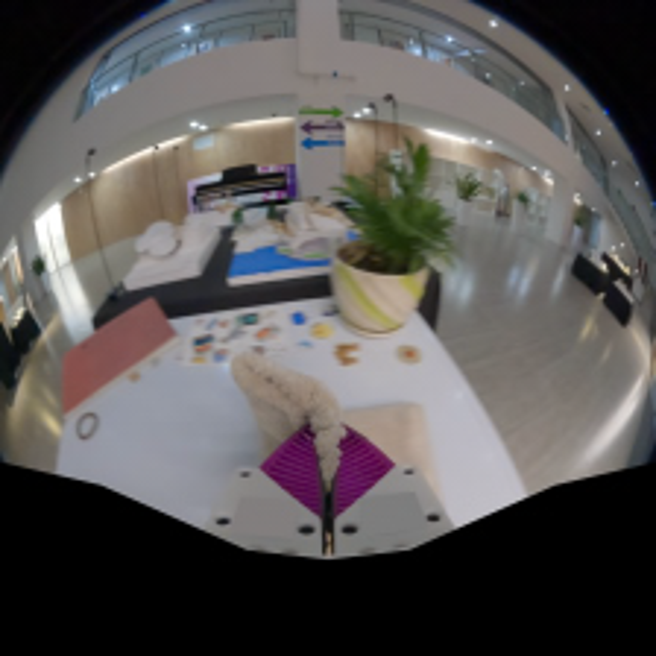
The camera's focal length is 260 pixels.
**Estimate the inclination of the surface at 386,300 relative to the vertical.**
4 deg

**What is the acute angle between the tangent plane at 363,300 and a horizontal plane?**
85 deg

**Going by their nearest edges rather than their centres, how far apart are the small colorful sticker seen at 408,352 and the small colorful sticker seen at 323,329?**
13.1 cm

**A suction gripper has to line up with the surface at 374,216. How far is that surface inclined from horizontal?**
69 deg

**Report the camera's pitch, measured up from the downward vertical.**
51 deg

